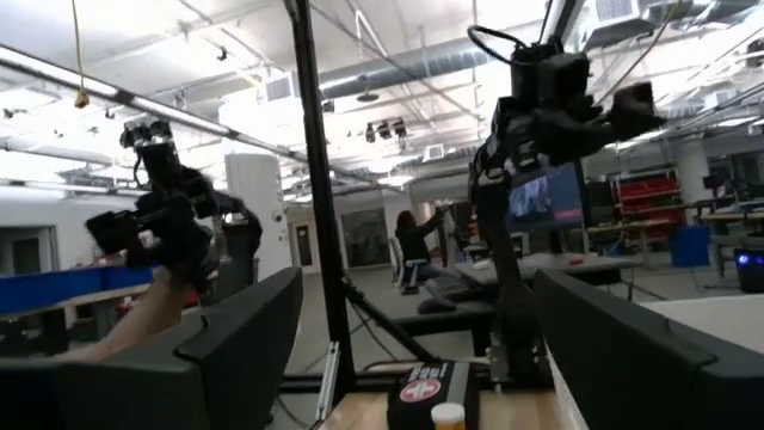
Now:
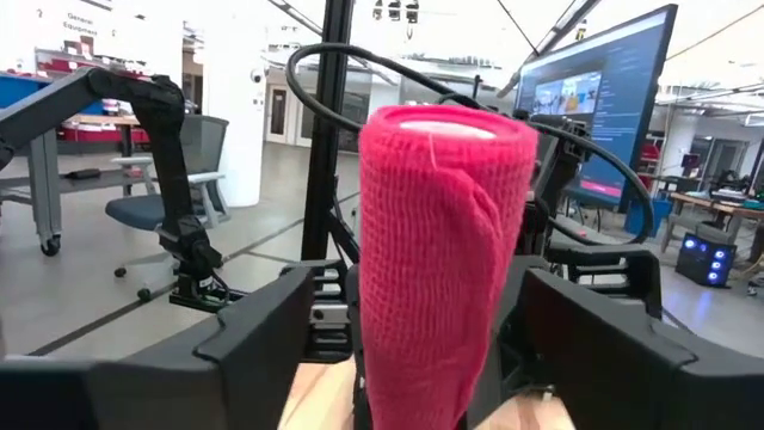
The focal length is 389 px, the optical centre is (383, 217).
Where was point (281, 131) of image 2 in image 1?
[310, 263]
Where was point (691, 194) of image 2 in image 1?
[721, 210]
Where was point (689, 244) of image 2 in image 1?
[742, 260]
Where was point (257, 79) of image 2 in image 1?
[278, 219]
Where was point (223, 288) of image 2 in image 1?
hidden
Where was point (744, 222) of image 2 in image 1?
out of view
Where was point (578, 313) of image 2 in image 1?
on the gripper
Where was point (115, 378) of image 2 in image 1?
on the gripper
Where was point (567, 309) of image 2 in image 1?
on the gripper
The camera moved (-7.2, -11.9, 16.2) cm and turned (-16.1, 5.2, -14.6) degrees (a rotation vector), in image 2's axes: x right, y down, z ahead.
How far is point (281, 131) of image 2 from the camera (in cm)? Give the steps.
In image 1: (310, 263)
Lens distortion: small
Corrected for the turn = (310, 263) rotated by (16.1, -5.2, 14.6) degrees = (276, 128)
Disparity in x = 276 - 281 = -5 px, too small to triangulate
Depth: about 540.9 cm
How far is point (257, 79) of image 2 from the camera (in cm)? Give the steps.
In image 1: (278, 219)
Lens distortion: small
Corrected for the turn = (278, 219) rotated by (16.1, -5.2, 14.6) degrees = (251, 72)
Disparity in y = 72 - 79 = -7 px, too small to triangulate
Depth: about 457.8 cm
